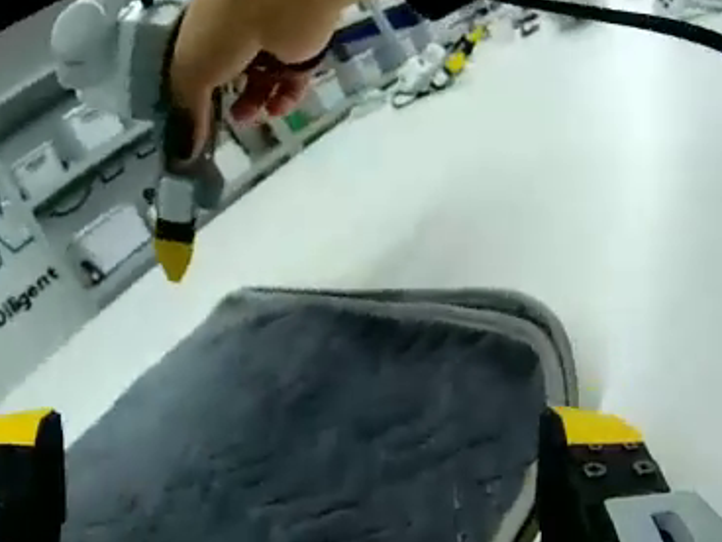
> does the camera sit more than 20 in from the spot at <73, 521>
No
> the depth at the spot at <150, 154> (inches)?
Close to 95.8 in.
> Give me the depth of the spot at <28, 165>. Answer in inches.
61.3 in, roughly.
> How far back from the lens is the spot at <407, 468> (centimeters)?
It's about 14.9 cm away.
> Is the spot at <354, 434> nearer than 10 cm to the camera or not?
No
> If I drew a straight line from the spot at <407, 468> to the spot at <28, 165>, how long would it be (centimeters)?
Just about 226.8 cm.
